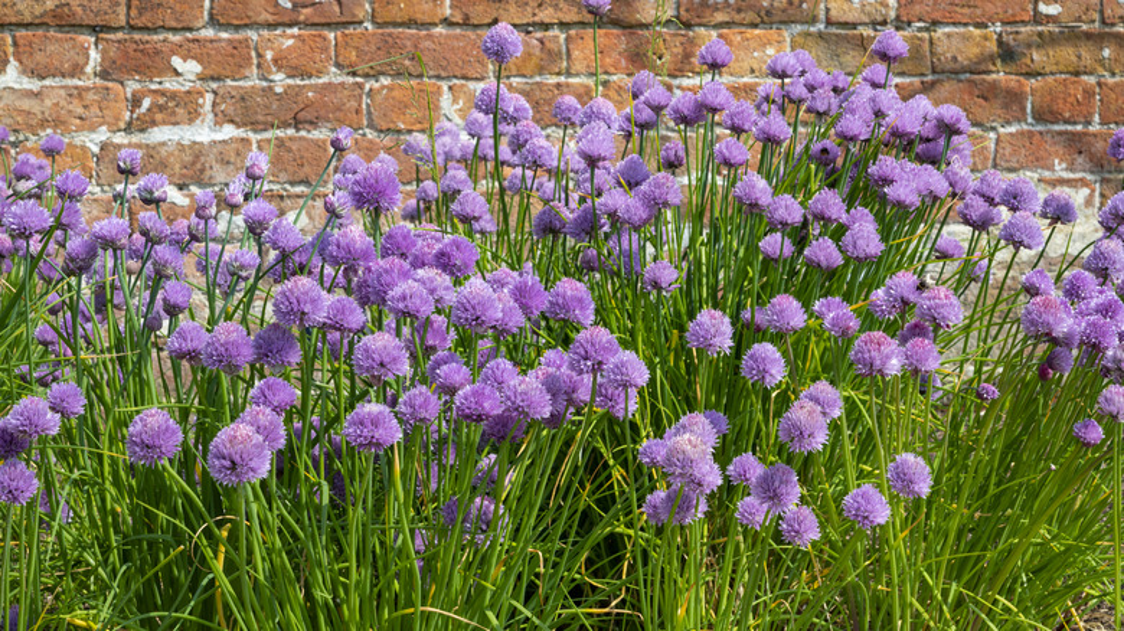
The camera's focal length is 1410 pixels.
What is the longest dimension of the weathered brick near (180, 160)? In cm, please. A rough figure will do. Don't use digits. Twenty-two centimetres
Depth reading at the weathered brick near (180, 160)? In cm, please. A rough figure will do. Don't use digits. Two hundred sixteen centimetres
